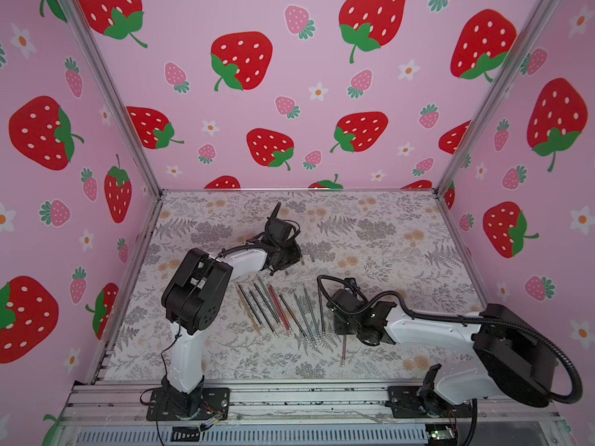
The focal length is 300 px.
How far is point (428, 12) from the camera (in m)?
0.79
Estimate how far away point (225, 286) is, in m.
0.55
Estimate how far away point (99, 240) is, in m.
0.86
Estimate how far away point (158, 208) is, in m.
1.21
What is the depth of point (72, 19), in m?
0.76
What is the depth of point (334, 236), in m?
1.10
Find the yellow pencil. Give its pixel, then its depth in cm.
(241, 295), 94.7 cm
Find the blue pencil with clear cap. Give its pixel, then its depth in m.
(275, 311), 0.912 m
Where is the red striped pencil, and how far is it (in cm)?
(286, 322), 88.8 cm
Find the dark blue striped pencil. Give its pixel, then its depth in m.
(249, 290), 0.962 m
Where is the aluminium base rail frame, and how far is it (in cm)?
(98, 412), 75.2 cm
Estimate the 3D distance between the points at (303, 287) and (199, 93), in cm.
71.1
